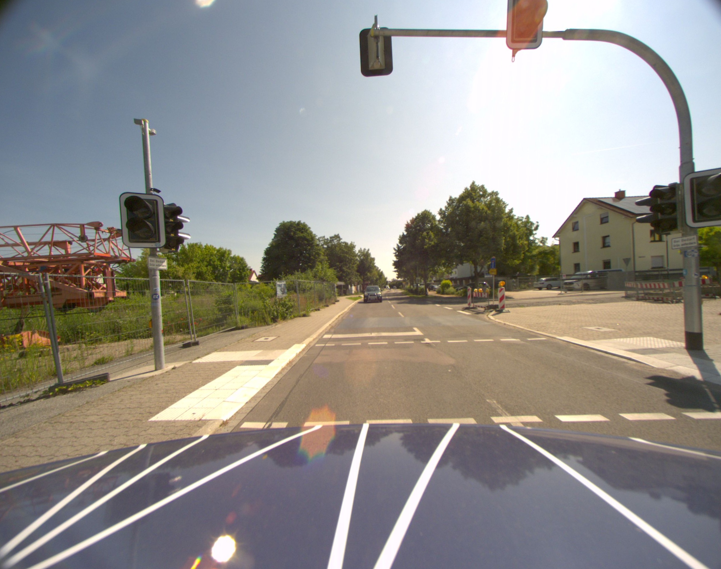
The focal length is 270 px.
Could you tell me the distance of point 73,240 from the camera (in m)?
8.12

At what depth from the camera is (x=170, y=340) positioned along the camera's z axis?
1125 cm

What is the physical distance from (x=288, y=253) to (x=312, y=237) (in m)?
5.46

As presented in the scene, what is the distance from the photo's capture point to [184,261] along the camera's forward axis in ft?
175

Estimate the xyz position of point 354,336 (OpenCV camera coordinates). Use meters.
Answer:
(-0.21, 1.73, 8.82)

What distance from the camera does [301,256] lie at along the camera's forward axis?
4843cm

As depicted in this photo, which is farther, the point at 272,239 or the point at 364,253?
the point at 364,253

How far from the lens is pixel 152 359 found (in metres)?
7.53

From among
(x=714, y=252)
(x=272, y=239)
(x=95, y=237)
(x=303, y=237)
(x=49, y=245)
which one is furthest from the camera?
(x=272, y=239)

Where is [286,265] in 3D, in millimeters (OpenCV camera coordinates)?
(-13129, -3404, 47676)

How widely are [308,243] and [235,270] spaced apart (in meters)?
27.2

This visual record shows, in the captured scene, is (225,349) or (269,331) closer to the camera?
(225,349)

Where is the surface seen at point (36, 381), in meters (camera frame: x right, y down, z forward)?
(-6.76, 2.03, 5.68)

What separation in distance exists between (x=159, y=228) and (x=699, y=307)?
760 inches

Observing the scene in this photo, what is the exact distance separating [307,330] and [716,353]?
1053 centimetres

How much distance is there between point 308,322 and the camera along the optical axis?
12.8 meters

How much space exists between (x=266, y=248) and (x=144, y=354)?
181ft

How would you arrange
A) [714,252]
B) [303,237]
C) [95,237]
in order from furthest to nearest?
1. [303,237]
2. [714,252]
3. [95,237]

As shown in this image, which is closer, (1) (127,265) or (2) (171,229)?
(2) (171,229)

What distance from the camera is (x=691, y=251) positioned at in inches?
667

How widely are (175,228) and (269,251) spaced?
47756mm

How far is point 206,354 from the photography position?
7189 millimetres

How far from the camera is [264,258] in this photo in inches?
2423
